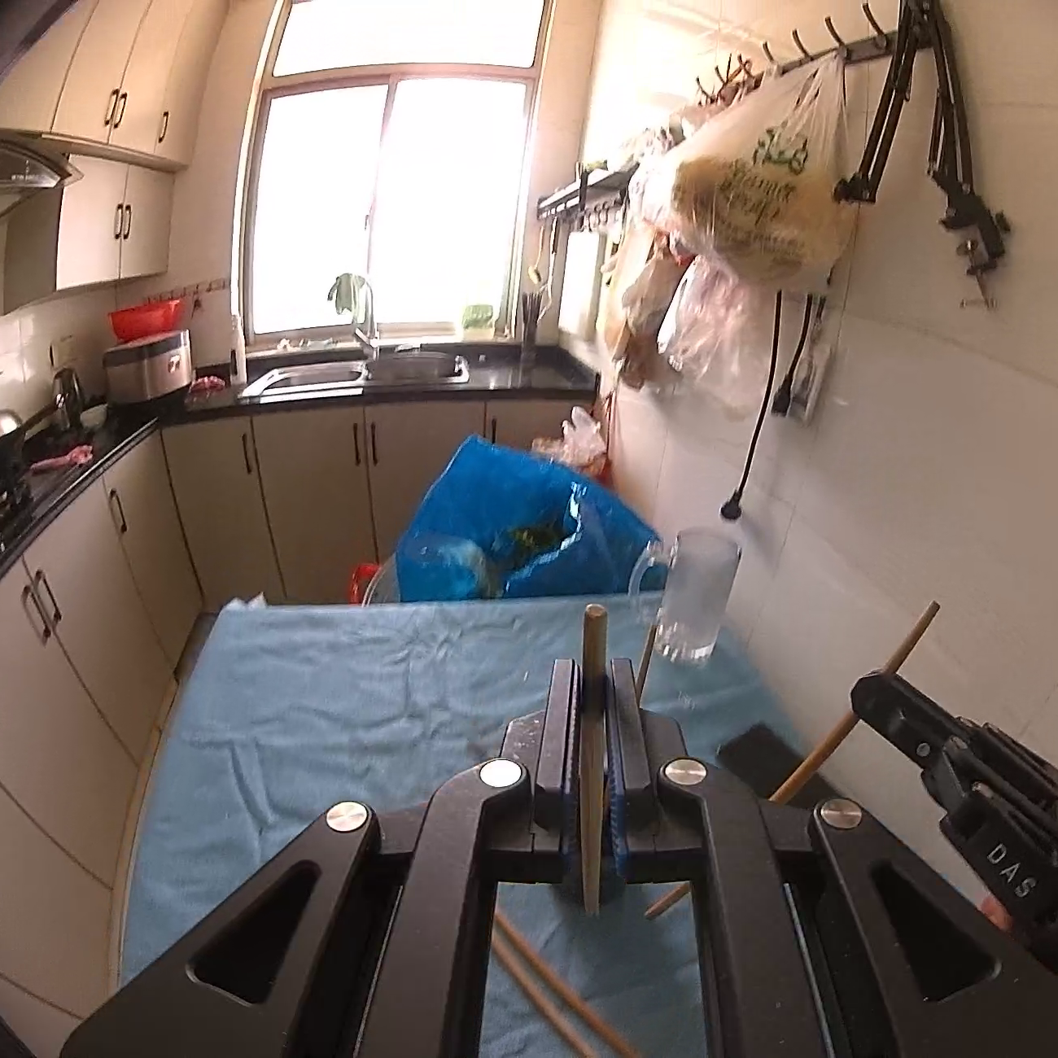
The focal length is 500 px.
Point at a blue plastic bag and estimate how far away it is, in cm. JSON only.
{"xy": [517, 530], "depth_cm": 94.4}
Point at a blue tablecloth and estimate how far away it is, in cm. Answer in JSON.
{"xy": [338, 733], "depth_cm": 44.1}
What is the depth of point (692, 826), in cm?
7.0
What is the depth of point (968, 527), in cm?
41.1
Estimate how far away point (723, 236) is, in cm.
50.1
